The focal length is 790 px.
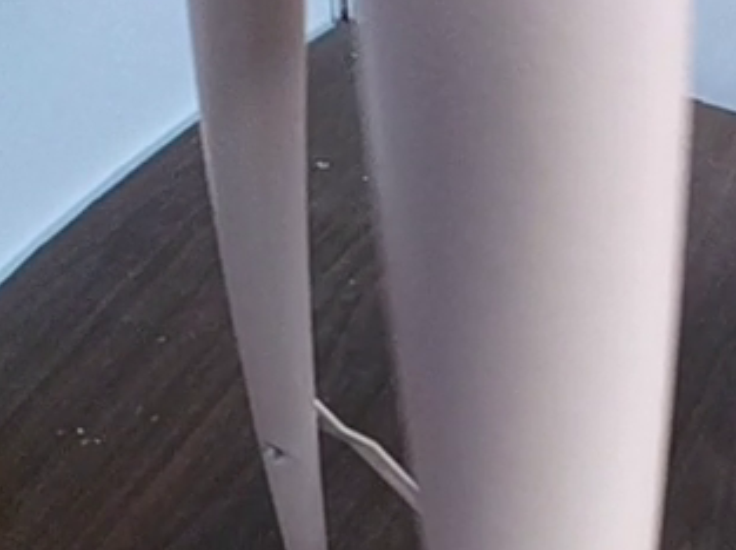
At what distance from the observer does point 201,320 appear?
1.412ft

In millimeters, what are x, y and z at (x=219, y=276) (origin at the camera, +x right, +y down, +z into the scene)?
(-86, -1, 457)

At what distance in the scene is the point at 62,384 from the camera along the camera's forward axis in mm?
407

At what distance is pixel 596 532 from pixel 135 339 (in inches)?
16.00

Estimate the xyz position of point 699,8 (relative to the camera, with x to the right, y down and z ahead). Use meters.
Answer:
(0.261, -0.230, 0.595)

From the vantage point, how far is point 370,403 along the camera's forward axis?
0.375m

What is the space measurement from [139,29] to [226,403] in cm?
32.0

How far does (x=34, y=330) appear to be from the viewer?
44.1cm

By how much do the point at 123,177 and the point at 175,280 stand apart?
13.6cm

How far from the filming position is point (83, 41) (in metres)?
0.523

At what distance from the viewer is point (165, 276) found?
46.3 centimetres

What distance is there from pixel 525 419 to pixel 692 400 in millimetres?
348

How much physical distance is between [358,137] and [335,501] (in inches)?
11.74

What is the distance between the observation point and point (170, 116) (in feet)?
2.017

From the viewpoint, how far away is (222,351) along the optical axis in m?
0.411

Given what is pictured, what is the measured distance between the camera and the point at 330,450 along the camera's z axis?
0.355m

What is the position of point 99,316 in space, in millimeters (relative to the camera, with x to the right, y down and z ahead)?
(-155, 19, 444)

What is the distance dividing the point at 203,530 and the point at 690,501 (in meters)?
0.214
